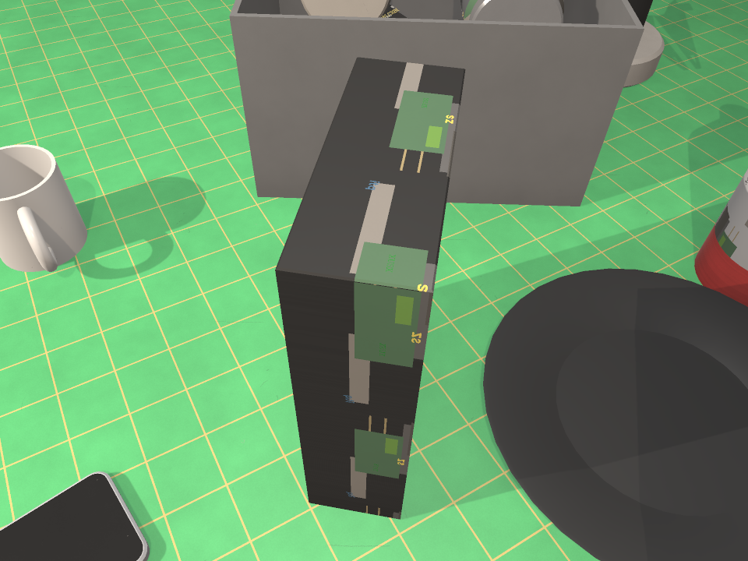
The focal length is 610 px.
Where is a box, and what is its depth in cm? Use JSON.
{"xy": [368, 280], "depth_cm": 21.6}
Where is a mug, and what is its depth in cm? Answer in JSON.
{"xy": [37, 209], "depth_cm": 46.4}
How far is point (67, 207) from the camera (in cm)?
49.1
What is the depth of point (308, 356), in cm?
25.7
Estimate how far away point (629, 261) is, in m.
0.523
